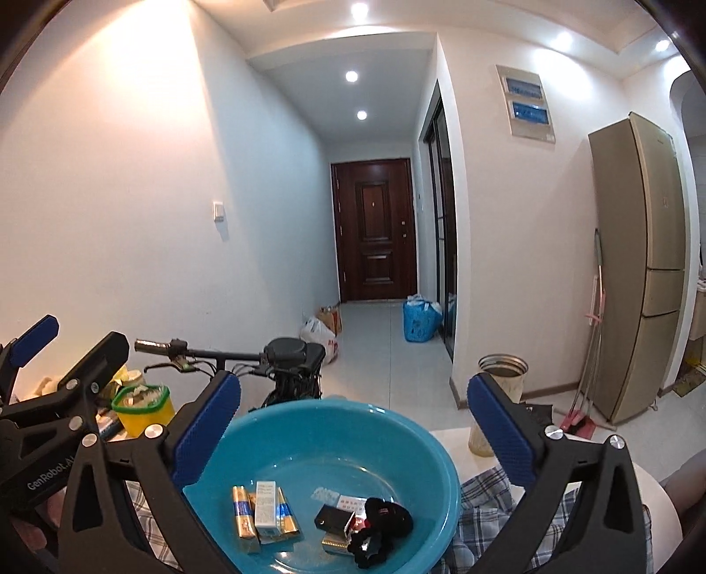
Compute the norm of the vector from the surface at x=151, y=409 to the surface at x=448, y=253. (Unit: m) Format: JSON Answer: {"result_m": 2.46}
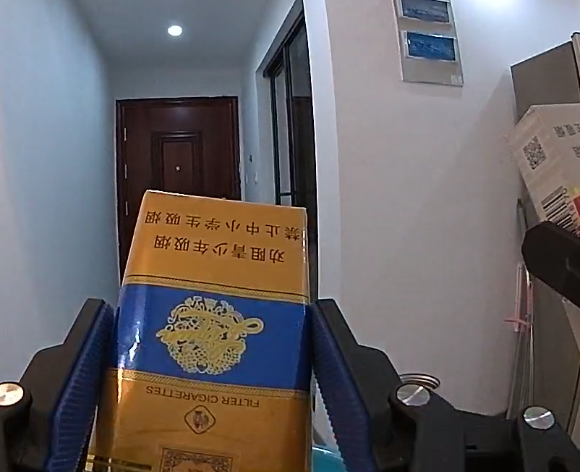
Compute the norm of the vector from the surface at x=124, y=200 to the surface at x=146, y=160. (Unit: m) Format: JSON Answer: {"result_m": 0.43}
